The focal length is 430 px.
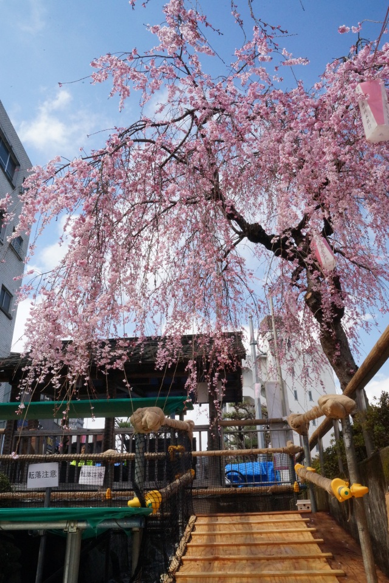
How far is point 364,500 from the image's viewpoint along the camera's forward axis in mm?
3275

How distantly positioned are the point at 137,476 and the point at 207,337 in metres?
4.57

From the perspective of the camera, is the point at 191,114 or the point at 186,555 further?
the point at 191,114

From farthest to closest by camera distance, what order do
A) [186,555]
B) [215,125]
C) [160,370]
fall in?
[160,370], [215,125], [186,555]

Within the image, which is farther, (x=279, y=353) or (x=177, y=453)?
(x=279, y=353)

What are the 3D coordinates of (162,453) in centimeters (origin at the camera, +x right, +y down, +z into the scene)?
(-37, 190, 504)

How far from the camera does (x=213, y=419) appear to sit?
29.7 feet

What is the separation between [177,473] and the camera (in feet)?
14.3

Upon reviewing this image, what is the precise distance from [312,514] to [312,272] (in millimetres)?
3299

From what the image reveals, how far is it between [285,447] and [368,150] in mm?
4275

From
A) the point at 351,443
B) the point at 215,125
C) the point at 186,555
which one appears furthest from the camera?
the point at 215,125

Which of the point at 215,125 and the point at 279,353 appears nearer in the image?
the point at 215,125

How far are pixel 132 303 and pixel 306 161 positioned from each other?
298 centimetres

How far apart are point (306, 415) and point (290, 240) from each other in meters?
3.24

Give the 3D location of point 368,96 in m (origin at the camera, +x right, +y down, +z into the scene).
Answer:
(1.74, -1.96, 4.31)

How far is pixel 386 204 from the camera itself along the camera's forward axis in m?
6.10

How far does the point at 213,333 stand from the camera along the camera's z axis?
7.10m

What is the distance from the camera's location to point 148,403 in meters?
6.12

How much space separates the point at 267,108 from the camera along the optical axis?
585 centimetres

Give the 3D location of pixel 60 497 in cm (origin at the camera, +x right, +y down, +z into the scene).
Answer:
(-209, 320, 670)

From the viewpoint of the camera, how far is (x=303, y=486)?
6129mm

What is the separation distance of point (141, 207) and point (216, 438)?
5.21 metres

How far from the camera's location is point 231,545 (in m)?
3.70
